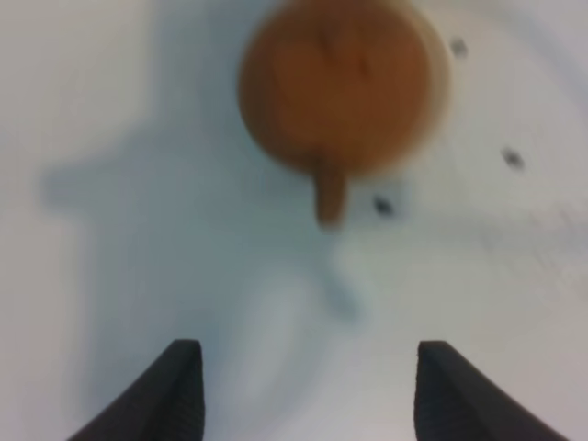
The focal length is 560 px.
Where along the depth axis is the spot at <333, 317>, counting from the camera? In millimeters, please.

Roughly 286 millimeters from the viewpoint.

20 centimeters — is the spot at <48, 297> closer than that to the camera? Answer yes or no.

no

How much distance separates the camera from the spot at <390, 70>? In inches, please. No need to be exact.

It's 9 inches away.

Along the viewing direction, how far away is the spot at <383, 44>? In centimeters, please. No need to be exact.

Roughly 22 centimeters.

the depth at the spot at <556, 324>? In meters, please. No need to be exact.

0.28 meters, roughly.

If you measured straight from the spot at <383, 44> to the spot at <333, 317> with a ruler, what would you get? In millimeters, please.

Best guess: 136 millimeters.

